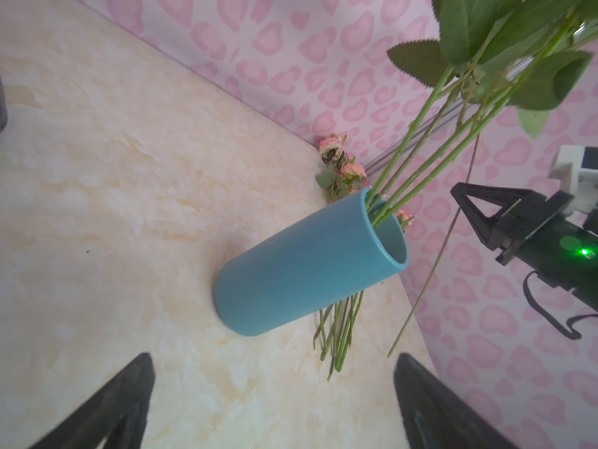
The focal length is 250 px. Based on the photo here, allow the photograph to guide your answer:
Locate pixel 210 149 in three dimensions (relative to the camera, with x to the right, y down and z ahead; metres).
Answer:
(-0.156, -0.123, 0.424)

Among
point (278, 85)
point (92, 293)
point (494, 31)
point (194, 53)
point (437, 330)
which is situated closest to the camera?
point (494, 31)

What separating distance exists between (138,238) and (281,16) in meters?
0.47

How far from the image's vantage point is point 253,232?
41.4cm

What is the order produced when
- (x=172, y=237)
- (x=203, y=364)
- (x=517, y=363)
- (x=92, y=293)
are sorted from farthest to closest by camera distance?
(x=517, y=363), (x=172, y=237), (x=203, y=364), (x=92, y=293)

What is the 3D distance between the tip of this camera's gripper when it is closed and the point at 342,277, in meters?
0.13

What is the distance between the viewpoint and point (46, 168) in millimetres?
232

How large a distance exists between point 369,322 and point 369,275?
0.38 m

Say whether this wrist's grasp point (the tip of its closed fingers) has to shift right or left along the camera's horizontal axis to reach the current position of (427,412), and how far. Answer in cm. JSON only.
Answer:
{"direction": "right", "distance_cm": 4.9}

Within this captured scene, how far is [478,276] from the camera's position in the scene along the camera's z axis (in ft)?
2.34

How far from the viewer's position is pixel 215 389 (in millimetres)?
266

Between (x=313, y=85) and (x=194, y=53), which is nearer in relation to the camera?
(x=194, y=53)

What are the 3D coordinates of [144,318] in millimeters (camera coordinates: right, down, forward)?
(-161, 91, 243)

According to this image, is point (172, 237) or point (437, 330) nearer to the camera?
point (172, 237)

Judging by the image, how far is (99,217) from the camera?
0.821ft

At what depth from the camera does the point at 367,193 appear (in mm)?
223

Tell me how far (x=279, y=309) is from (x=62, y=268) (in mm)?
209

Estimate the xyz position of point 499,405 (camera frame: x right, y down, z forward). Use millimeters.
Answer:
(462, 393, 642)

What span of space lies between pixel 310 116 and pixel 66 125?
1.813 ft

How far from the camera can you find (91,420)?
5.9 cm

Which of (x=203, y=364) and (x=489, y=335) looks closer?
(x=203, y=364)

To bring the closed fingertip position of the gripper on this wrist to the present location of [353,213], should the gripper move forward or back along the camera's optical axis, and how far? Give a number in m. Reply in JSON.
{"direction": "forward", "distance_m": 0.113}

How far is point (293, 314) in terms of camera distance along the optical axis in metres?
0.27

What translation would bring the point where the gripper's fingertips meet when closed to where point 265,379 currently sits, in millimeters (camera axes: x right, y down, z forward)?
(-33, 133, 223)

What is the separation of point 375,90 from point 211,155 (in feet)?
1.61

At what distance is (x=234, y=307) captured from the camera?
0.28m

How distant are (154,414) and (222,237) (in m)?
0.21
